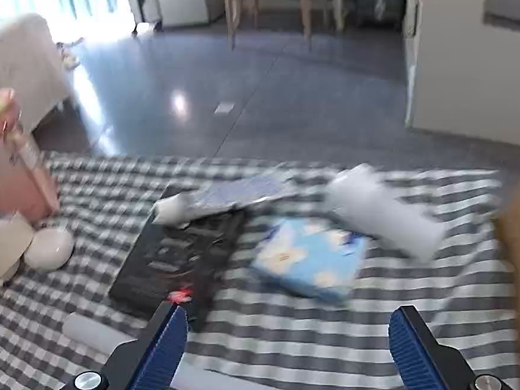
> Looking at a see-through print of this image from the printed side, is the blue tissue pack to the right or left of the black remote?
right
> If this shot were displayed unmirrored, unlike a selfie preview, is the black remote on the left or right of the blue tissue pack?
left
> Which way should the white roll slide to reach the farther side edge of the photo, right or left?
left
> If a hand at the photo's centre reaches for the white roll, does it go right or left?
right
